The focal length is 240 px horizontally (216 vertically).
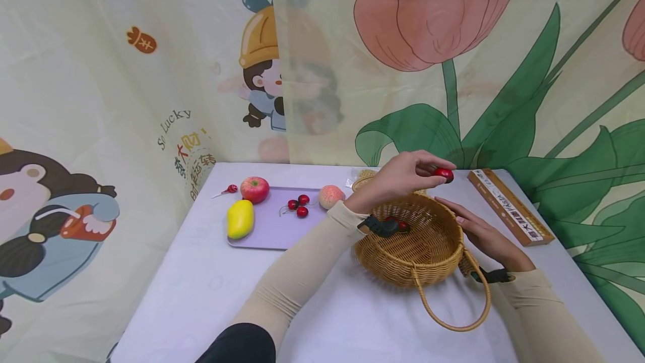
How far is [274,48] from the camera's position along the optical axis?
21.46 inches

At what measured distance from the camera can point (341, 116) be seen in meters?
0.67

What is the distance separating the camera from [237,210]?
0.61 meters

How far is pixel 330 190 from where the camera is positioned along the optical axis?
25.09 inches

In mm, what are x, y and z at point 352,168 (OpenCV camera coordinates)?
(94, -47, 777)

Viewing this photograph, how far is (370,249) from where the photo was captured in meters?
0.47

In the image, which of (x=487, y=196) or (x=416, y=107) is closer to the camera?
(x=416, y=107)

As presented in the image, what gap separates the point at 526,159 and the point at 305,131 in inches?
27.31

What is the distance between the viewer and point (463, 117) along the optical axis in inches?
25.51

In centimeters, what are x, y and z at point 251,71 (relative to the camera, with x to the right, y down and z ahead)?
(-17.6, -29.9, 57.8)

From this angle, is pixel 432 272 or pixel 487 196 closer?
pixel 432 272

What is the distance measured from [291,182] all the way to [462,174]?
556 millimetres

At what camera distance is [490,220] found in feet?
2.19

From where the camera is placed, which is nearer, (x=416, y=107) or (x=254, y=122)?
(x=416, y=107)

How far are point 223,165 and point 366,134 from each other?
481 mm

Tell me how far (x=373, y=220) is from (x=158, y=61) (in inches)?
25.84

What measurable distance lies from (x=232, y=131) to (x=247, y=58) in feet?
0.84

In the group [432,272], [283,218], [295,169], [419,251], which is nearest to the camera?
[432,272]

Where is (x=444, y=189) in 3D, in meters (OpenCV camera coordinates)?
(0.376, 0.025, 0.738)

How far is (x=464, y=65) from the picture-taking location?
542mm

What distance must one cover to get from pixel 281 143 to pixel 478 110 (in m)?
0.56

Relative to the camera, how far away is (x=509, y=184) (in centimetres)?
72.6

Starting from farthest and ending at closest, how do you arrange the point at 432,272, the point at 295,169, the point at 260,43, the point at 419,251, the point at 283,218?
the point at 295,169
the point at 283,218
the point at 419,251
the point at 260,43
the point at 432,272
